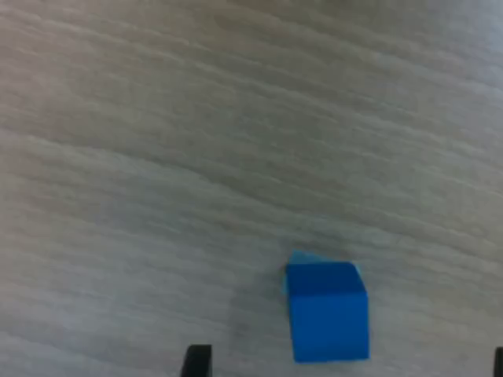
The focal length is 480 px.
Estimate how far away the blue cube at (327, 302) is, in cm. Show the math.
True span ≈ 3.5 cm
Opposite edges: (325, 263), (331, 361)
Apparent span = sqrt((331 - 325)^2 + (361 - 263)^2) = 98 px
Distance = focal length * true span / apparent span = 480 * 3.5 / 98 = 17.1 cm
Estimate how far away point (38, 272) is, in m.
0.185
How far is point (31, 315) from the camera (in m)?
0.189
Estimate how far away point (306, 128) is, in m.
0.170
